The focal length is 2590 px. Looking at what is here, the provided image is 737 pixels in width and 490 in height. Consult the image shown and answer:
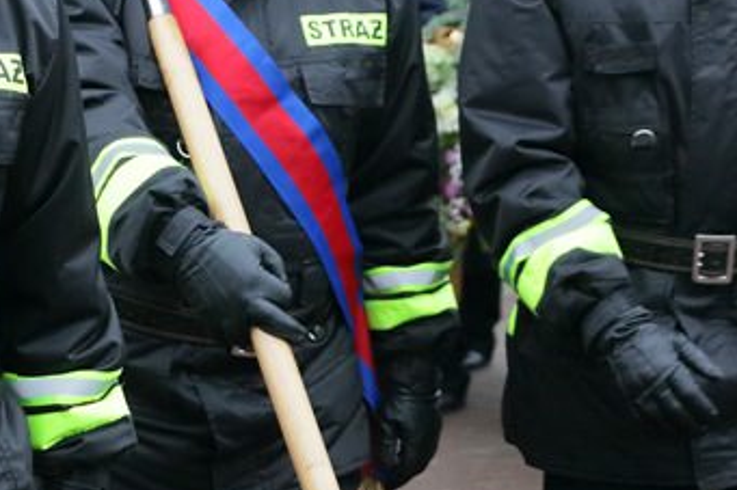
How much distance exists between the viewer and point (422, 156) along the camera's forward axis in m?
5.42

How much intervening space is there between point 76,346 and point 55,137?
13.8 inches

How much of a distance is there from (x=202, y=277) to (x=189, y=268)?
36 millimetres

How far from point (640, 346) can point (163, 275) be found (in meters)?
0.96

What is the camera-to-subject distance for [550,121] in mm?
5306

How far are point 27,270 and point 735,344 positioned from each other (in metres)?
1.68

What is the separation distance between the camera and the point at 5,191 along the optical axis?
4.19m

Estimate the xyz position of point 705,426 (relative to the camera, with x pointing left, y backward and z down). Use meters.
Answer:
(-0.66, -5.13, 0.35)

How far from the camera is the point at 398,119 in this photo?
212 inches

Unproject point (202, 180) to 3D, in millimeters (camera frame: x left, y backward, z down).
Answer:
(310, -4829, -121)

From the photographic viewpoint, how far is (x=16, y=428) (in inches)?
166

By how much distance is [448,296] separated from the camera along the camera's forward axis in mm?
5465

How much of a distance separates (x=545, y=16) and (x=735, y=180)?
51 centimetres

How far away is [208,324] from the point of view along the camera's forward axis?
15.7ft

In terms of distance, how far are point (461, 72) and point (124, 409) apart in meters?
1.44

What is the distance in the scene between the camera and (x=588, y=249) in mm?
5171

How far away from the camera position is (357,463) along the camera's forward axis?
5.27 meters

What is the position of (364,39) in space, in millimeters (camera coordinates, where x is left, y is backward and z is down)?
(8, -5274, -418)
